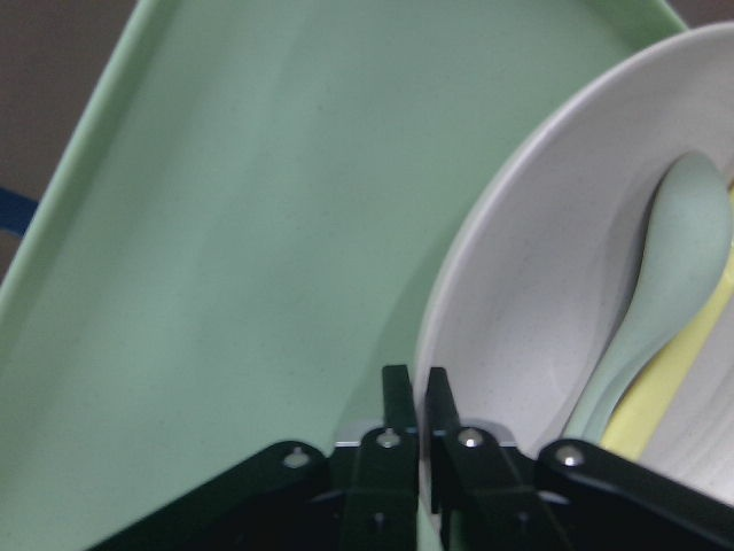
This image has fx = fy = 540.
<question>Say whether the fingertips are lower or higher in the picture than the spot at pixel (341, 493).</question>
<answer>higher</answer>
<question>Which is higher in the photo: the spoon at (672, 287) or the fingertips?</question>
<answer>the spoon at (672, 287)</answer>
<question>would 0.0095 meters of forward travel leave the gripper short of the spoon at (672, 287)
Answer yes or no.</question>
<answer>yes</answer>
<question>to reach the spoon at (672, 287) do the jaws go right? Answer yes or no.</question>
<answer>yes</answer>
